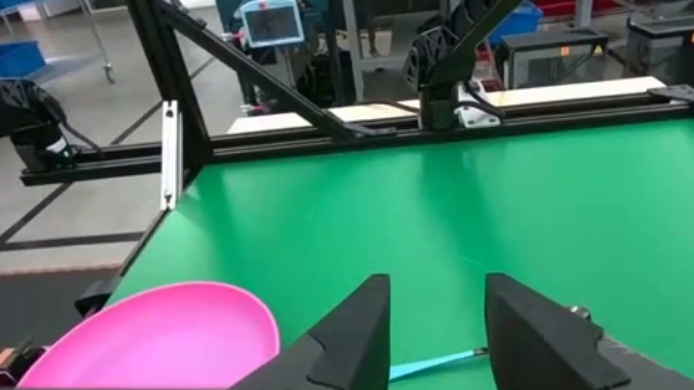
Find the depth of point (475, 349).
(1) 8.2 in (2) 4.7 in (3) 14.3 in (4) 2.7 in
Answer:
3
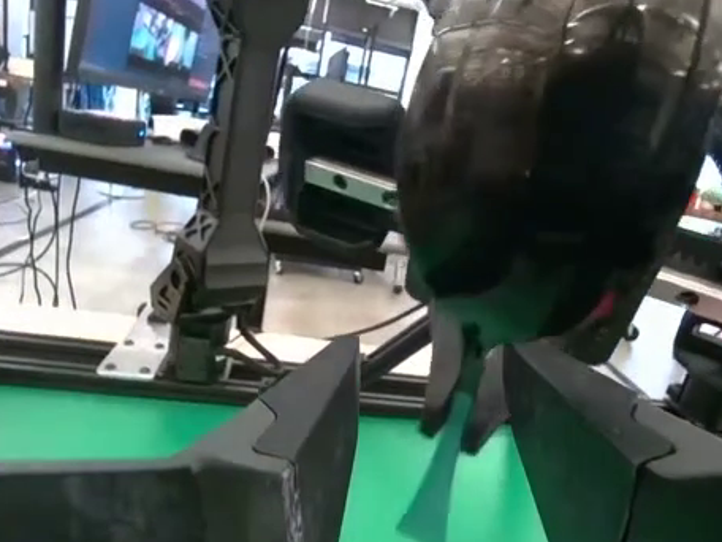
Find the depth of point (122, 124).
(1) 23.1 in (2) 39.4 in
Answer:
2
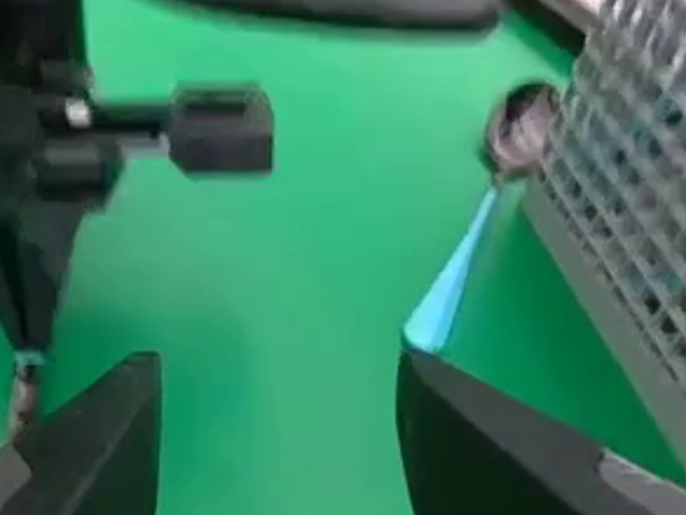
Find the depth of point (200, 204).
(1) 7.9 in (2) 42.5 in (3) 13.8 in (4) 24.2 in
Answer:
3
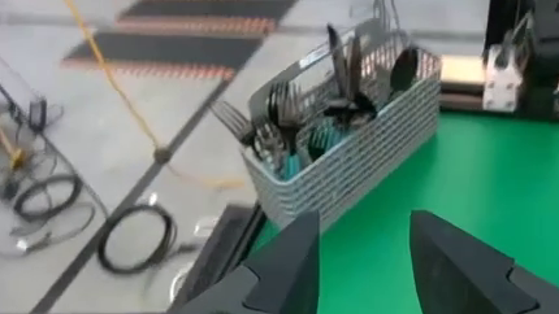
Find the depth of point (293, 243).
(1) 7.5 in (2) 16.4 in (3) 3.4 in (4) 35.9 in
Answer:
3
